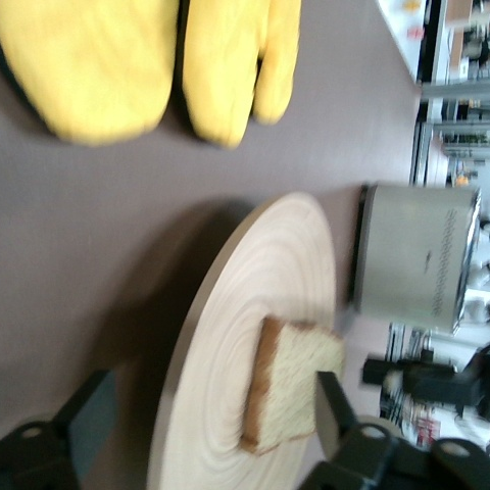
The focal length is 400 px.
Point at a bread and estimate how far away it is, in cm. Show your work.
Location: (295, 349)
Opposite edges: (283, 441), (307, 322)
Size in pixels = √((307 − 283)² + (441 − 322)²) = 121 px
True size ≈ 11.6 cm
Depth = focal length × true size / size in pixels = 400 × 11.6 / 121 = 38.3 cm
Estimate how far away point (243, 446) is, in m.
0.341
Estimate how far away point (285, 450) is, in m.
0.413
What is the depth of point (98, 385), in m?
0.139
